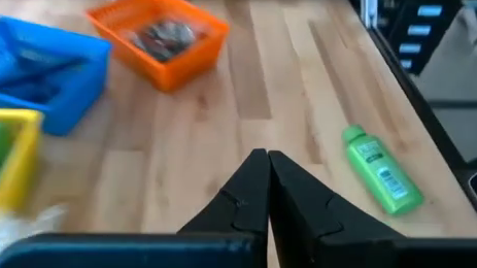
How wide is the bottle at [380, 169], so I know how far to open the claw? about 3.7 cm
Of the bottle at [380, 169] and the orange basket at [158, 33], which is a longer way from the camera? the orange basket
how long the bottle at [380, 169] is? about 9.6 cm
